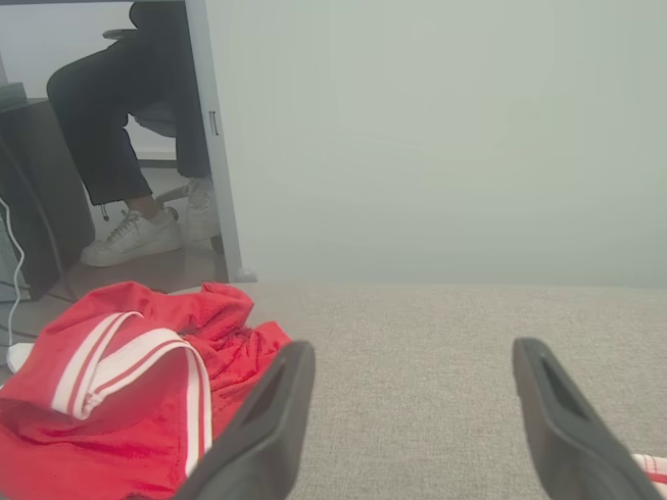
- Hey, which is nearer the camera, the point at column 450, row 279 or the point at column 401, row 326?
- the point at column 401, row 326
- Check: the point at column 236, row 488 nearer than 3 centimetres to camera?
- no
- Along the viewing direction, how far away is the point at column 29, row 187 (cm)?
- 144.4 centimetres
